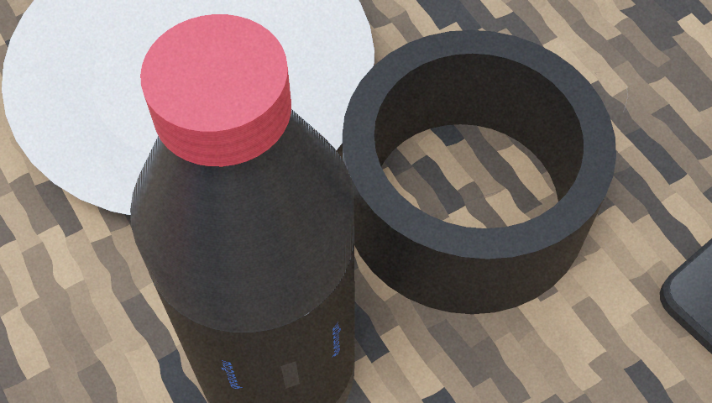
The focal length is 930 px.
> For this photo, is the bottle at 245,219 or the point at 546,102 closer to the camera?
bottle at 245,219
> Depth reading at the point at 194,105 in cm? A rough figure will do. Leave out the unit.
19
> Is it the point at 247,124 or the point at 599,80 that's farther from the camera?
point at 599,80
